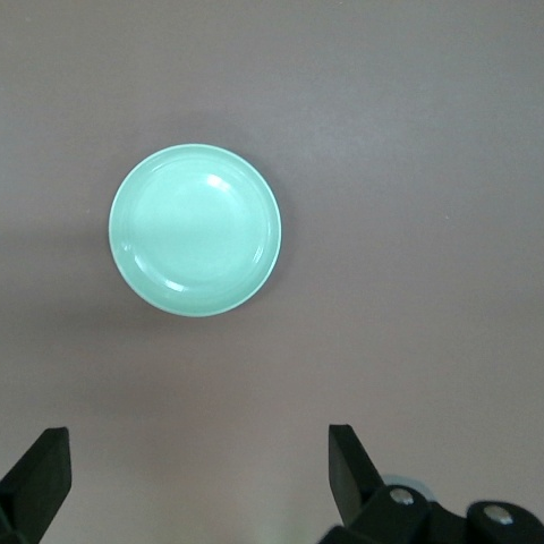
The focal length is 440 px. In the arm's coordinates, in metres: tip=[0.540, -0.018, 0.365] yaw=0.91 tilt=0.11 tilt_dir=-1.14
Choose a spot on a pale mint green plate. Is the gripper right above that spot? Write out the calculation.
Pale mint green plate: at (194, 215)
Going straight down, the gripper lands at: (231, 259)
Offset right in the picture ≈ -0.043 m
Offset up in the picture ≈ 0.052 m
Picture right, in the arm's axes = (cos(yaw), sin(yaw)) = (cos(0.91), sin(0.91)) = (0.614, 0.790)
Picture up, in the arm's axes = (-sin(yaw), cos(yaw)) = (-0.790, 0.614)
Move = offset right × picture right + offset up × picture up = -0.043 × (0.614, 0.790) + 0.052 × (-0.790, 0.614) = (-0.067, -0.002) m
Target = tip + move = (0.540, -0.018) + (-0.067, -0.002) = (0.473, -0.020) m
Distance to move = √((-0.067)² + (-0.002)²) = 0.067 m
Lined up (within 0.02 m)? 0.067 ≥ 0.02, so no
